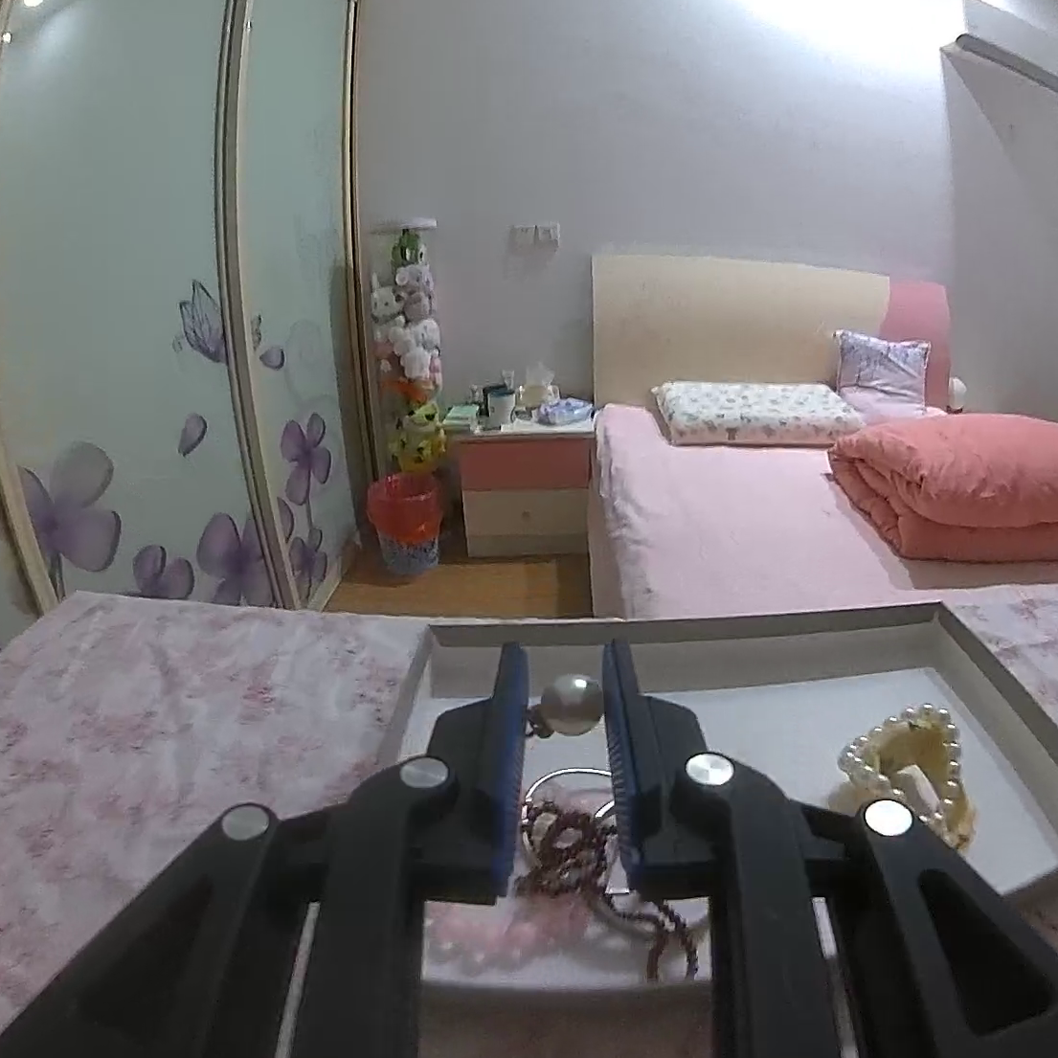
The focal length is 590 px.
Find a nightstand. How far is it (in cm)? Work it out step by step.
Position in the image: (528, 473)
Edge pixels: (520, 421), (525, 555)
Apparent size = √((525 - 520)² + (555 - 421)²) = 134 px
Actual size ≈ 46.4 cm
Distance from the camera = focal length · actual size / apparent size = 590 · 46.4 / 134 = 204.3 cm
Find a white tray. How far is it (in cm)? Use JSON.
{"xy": [777, 693], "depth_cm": 31.0}
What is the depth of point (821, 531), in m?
1.211
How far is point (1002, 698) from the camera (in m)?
0.253
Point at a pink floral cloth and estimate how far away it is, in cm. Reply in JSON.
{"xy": [118, 723], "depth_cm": 26.8}
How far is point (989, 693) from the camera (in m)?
0.264
